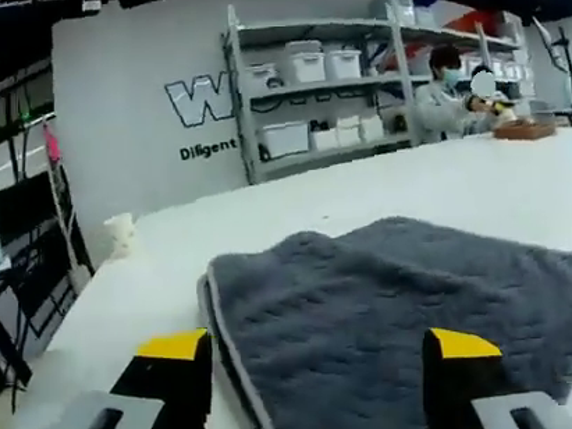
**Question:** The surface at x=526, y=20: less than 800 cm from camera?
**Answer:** Yes.

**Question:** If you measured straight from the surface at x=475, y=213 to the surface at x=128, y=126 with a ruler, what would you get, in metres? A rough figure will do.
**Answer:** 2.68 m.

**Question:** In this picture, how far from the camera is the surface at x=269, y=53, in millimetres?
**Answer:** 2519 mm.

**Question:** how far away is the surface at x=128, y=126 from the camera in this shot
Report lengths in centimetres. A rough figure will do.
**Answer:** 230 cm.

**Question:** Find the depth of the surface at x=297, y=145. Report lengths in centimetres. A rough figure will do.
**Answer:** 251 cm.

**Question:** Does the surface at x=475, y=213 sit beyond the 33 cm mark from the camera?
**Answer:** Yes.

